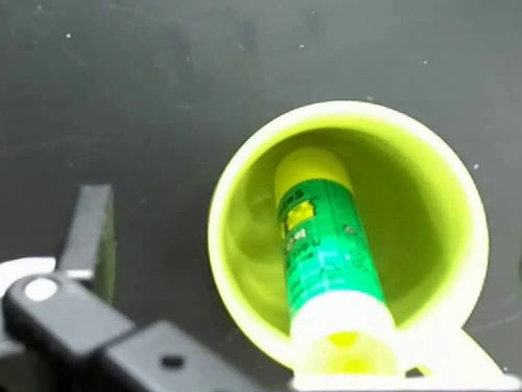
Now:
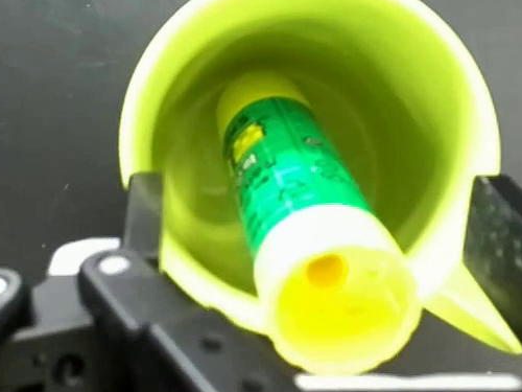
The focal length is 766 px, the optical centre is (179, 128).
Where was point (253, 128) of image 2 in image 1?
[306, 204]
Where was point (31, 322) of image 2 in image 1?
on the gripper
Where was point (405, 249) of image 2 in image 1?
[402, 323]
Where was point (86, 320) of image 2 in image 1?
on the gripper
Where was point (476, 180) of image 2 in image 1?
moved
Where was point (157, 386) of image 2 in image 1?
on the gripper
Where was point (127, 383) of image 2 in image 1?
on the gripper
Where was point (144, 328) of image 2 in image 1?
on the gripper
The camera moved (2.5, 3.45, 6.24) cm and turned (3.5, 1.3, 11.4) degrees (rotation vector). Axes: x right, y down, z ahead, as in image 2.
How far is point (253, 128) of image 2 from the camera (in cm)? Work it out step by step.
Same point in image 1: (306, 204)
Lens distortion: small
With the camera's turn undone = (306, 204) rotated by (-3.5, -1.3, -11.4) degrees = (306, 226)
Parallax in y = 226 - 128 = 98 px
Pixels from centre = 226 - 128 = 98 px
Depth = (focal length * move down - pixels from centre * move ahead) / parallax = (766 * 3.45 - 98 * 6.24) / 98 = (2642.7 - 611.52) / 98 = 2031.18 / 98 = 20.7 cm
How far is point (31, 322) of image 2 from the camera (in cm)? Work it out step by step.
Same point in image 1: it moves with the camera, so can't triangulate
Depth by eye: about 11.5 cm
